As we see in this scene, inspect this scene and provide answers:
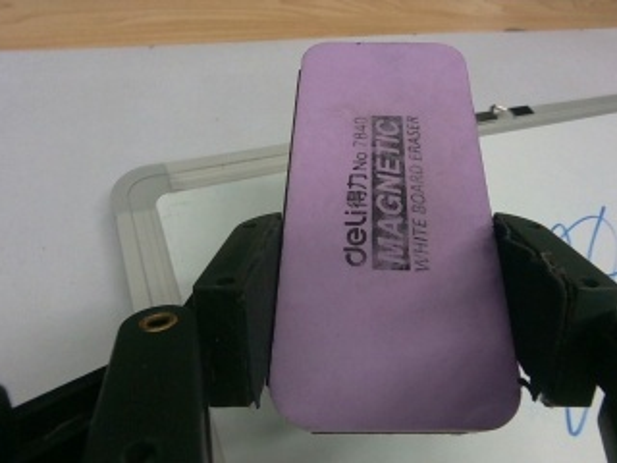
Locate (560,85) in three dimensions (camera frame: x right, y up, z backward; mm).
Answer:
(203, 118, -318)

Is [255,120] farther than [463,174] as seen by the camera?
Yes

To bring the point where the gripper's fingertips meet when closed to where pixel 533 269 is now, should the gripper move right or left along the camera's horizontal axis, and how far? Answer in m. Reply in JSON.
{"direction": "right", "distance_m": 0.022}

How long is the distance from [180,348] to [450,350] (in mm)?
51

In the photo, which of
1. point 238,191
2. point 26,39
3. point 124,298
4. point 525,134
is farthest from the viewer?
point 26,39

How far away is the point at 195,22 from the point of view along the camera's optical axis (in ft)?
1.078

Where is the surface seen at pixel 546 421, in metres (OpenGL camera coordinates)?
(0.095, -0.076, -0.157)

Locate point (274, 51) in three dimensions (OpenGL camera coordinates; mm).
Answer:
(-23, 124, -290)

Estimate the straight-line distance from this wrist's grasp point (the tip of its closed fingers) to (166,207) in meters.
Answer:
0.117

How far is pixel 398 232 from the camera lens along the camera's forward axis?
91 millimetres

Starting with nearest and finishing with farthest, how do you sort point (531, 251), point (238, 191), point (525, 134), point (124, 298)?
1. point (531, 251)
2. point (124, 298)
3. point (238, 191)
4. point (525, 134)

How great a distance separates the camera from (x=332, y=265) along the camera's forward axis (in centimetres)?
9.1

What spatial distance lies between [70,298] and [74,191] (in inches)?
2.18

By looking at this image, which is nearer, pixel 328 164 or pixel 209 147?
pixel 328 164

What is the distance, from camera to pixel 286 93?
26.4 cm

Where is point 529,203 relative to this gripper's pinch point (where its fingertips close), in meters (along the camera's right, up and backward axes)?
(0.104, 0.023, -0.113)

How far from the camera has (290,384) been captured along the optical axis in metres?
0.082

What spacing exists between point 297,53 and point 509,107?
0.156 m

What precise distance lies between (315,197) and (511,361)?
5.3 cm

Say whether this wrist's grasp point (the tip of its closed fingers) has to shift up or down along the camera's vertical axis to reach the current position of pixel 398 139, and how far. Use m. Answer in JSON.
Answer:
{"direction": "up", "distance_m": 0.029}

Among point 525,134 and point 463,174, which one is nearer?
point 463,174

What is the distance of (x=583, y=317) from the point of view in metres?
0.066

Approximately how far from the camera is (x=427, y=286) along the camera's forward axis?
0.286 ft

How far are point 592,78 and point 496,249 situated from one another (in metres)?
0.344

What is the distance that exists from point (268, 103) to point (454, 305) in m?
0.203

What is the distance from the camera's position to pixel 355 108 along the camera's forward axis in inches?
4.02

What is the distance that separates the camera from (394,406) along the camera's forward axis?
0.261ft
